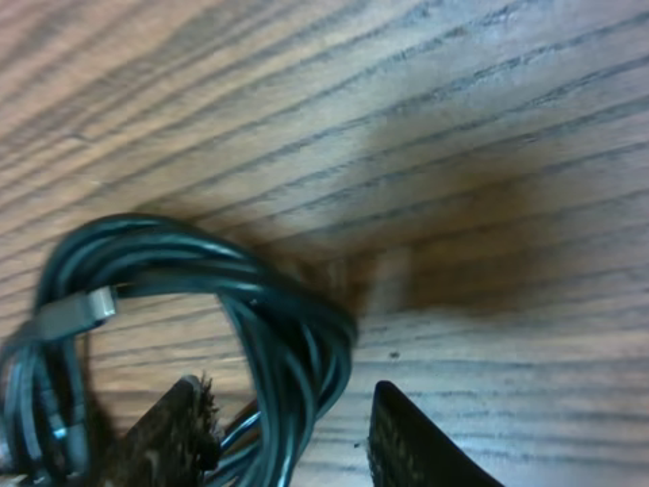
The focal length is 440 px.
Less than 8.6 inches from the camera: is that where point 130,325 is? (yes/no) Yes.
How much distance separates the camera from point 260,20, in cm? 11.6 centimetres.
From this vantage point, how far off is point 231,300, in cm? 11.7 centimetres.
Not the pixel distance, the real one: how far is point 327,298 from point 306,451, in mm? 53 millimetres.
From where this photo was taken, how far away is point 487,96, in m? 0.106 metres.
